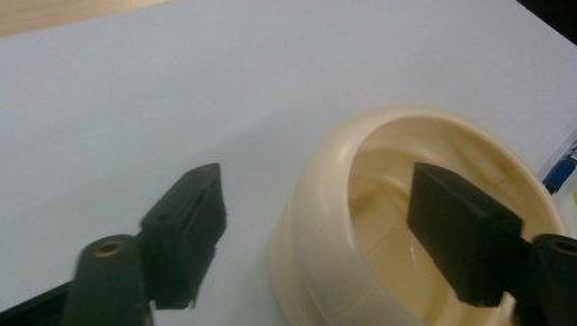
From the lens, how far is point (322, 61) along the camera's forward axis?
0.27 m

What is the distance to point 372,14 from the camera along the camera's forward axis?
315 millimetres

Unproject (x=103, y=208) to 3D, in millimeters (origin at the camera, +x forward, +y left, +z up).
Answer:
(172, 106, -26)

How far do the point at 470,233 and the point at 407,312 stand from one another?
2.8cm

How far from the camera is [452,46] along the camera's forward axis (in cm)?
31.7

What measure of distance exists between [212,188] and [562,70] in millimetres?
426

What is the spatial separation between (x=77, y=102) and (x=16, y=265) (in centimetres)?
10.5

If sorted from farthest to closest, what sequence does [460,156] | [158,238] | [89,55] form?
[89,55] → [460,156] → [158,238]

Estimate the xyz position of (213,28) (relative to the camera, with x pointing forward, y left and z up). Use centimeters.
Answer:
(25.9, 6.4, 11.5)

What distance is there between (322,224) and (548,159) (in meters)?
0.28

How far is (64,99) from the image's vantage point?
199 mm

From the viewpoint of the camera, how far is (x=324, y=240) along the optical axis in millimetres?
92

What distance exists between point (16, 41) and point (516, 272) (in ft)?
1.00

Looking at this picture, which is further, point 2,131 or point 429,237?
point 2,131

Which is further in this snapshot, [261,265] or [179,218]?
[261,265]

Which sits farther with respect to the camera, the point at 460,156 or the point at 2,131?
the point at 2,131

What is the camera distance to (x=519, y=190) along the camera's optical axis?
0.12 metres

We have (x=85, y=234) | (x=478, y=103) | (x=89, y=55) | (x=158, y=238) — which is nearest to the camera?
(x=158, y=238)

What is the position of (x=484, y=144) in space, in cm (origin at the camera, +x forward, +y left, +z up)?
(12.7, -8.3, 0.8)

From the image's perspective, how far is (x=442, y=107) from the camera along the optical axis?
0.879 ft

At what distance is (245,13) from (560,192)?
0.31 metres

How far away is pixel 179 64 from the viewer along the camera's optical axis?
23.2cm

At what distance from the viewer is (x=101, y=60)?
220mm
